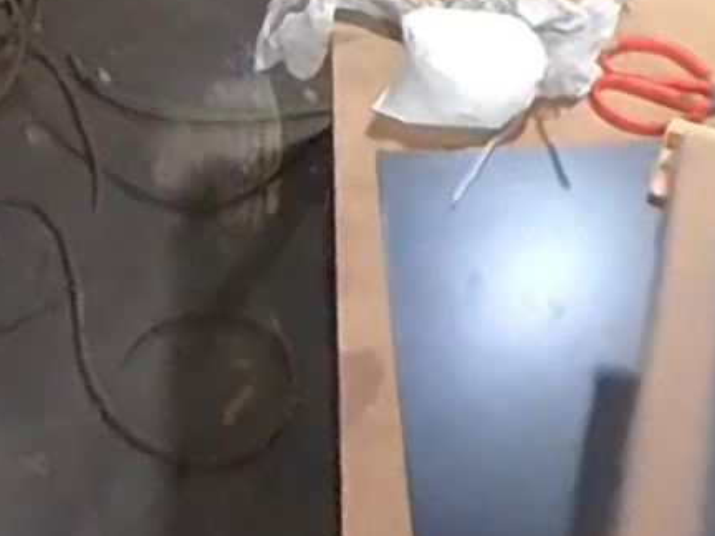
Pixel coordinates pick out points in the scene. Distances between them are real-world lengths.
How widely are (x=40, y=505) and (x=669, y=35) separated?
1167mm

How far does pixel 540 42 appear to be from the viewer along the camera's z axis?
0.87 metres

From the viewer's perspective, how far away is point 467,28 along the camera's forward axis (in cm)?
84.8

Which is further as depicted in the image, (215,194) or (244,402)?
(215,194)

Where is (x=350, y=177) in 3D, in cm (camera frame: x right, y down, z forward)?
(-0.7, -7.3, 86.0)

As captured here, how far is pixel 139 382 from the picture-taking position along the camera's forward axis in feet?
5.69

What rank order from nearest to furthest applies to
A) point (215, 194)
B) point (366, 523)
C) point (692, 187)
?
1. point (692, 187)
2. point (366, 523)
3. point (215, 194)

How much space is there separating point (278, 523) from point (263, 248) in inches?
18.20

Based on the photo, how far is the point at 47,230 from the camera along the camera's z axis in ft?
6.07

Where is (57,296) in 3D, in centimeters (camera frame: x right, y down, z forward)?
(-51.8, 5.0, 182.7)

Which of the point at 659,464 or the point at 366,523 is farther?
the point at 366,523

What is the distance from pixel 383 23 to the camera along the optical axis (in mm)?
904

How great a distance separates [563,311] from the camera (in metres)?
0.80

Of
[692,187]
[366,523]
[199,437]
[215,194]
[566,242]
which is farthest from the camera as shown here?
[215,194]

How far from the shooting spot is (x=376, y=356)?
0.78m

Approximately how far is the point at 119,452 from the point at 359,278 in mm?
996

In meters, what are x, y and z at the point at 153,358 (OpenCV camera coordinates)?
(-0.335, 0.147, 1.752)

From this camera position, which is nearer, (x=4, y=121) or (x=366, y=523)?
(x=366, y=523)

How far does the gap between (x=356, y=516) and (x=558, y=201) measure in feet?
0.97

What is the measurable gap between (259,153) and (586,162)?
3.529ft

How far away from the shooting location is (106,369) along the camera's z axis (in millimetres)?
1755

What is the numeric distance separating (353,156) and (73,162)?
3.806 feet

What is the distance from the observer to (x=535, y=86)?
2.837 feet
